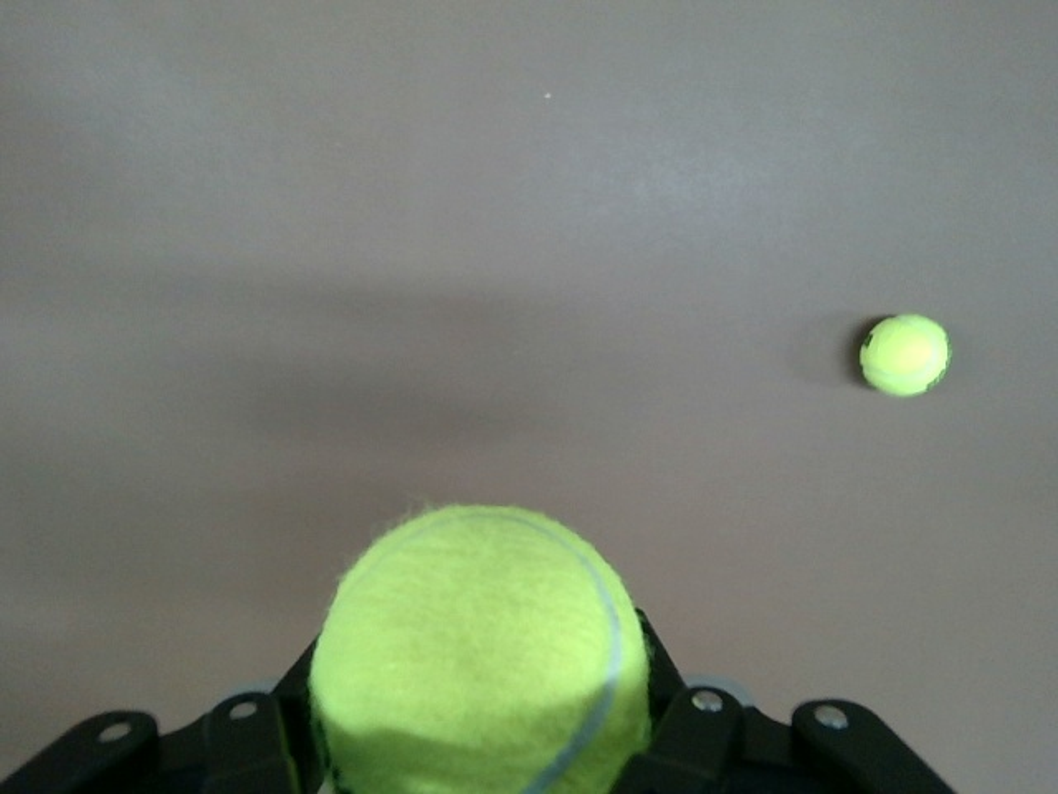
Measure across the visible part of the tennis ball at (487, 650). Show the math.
Physical size: about 6.4 cm
Opposite edges: (314, 650), (645, 650)
Apparent size = 645 - 314 = 331 px
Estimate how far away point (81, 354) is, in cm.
60.3
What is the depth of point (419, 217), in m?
0.559
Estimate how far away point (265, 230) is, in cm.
56.7
